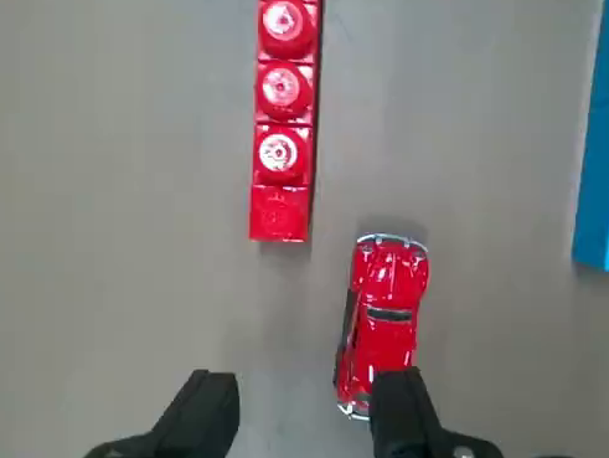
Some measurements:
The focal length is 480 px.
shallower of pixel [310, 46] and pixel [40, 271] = pixel [310, 46]
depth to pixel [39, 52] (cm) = 29
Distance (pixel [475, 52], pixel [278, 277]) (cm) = 18
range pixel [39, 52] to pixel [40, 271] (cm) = 13
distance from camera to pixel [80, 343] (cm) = 31
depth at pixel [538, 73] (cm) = 28
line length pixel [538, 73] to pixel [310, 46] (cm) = 14
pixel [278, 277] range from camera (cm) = 30
